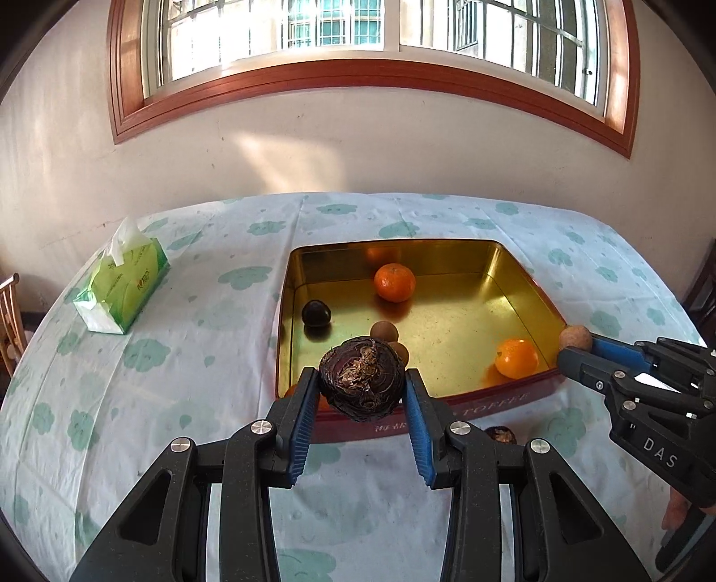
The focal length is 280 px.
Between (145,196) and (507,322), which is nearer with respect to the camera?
(507,322)

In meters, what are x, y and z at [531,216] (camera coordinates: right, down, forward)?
(0.359, -0.179, 0.472)

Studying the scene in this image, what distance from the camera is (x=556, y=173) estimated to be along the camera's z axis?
0.547 m

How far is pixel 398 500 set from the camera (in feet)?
0.476

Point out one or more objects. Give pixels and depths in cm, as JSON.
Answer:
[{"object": "longan", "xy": [575, 339], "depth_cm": 13.0}, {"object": "tin", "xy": [528, 287], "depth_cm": 24.0}]

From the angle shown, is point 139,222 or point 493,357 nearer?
point 493,357

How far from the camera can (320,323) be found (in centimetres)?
24.8

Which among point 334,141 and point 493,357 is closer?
point 493,357

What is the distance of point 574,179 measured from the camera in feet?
1.802

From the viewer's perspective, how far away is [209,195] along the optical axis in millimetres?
605

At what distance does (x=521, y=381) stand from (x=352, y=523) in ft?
0.473

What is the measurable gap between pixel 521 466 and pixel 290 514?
0.488 ft

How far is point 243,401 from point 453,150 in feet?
2.089

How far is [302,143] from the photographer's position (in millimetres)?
538

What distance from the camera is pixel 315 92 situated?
0.459 metres

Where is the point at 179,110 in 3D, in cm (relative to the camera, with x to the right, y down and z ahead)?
(-43.6, -46.6, 43.4)

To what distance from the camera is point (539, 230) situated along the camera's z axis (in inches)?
16.80

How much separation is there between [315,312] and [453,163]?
535mm
